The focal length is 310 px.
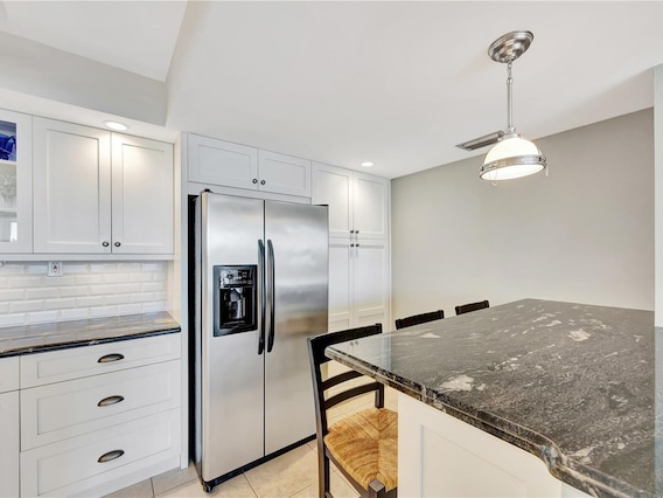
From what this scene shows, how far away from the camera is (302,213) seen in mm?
2261

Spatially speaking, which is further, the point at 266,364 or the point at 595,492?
the point at 266,364

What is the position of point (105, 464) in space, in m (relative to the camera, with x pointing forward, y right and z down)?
(1.77, -1.30, 1.24)

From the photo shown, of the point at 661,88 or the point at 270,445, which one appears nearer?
the point at 661,88

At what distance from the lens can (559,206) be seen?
7.37ft

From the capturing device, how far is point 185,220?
213 centimetres

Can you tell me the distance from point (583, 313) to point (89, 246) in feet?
9.64

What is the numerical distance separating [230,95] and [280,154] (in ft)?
3.07

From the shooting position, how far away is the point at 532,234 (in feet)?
7.85

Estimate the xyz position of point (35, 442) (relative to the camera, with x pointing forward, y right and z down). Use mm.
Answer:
(1587, -1523, 995)

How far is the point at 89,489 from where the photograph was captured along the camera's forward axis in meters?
1.73

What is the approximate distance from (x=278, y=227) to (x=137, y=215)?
0.96 metres

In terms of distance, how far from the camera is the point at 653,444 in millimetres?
505

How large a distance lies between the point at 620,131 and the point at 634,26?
3.50ft

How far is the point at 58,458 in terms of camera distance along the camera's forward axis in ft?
5.40

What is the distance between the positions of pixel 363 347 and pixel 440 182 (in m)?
2.39

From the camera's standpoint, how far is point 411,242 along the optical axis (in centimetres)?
331

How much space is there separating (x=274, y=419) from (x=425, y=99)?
2.23 m

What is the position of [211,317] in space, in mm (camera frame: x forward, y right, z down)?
(1880, -731, 417)

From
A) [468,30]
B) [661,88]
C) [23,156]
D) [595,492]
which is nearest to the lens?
[595,492]

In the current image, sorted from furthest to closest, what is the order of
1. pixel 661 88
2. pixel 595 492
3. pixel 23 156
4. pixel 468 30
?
pixel 23 156 > pixel 661 88 > pixel 468 30 > pixel 595 492

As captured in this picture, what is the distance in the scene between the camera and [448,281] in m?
2.96

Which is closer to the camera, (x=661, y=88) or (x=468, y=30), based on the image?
(x=468, y=30)
